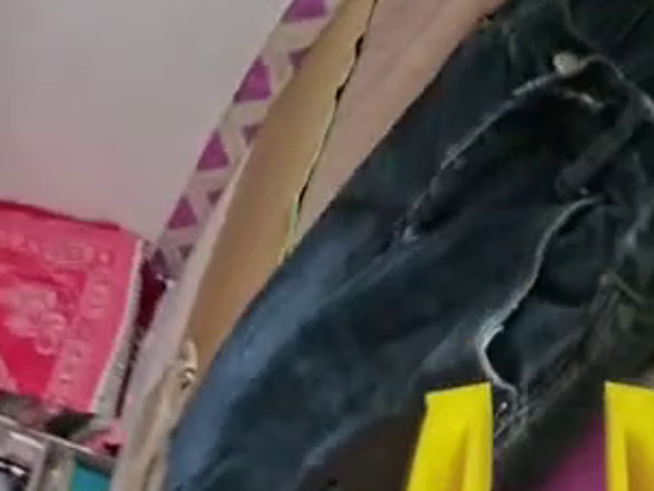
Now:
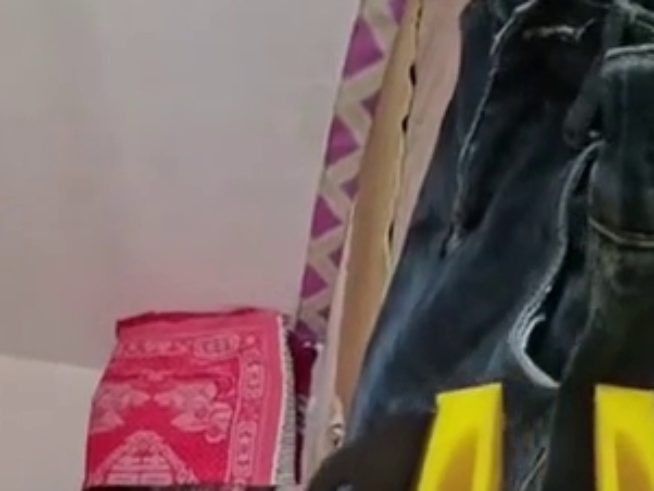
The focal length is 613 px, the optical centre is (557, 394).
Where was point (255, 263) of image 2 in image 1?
[132, 181]
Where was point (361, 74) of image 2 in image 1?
[299, 25]
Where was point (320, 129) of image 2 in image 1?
[240, 65]
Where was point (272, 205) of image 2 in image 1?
[168, 126]
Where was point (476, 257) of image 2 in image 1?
[437, 258]
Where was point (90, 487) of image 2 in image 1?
out of view
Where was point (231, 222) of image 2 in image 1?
[122, 132]
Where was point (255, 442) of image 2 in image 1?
[83, 364]
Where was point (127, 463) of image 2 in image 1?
out of view
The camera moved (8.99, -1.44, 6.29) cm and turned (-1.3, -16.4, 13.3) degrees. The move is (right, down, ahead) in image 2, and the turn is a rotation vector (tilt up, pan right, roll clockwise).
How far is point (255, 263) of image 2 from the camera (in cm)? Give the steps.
Same point in image 1: (132, 181)
Lens distortion: too large to triangulate
Estimated depth ≈ 359.1 cm
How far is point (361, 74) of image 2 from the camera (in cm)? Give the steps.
Same point in image 1: (299, 25)
Lens distortion: too large to triangulate
Estimated depth ≈ 266.6 cm
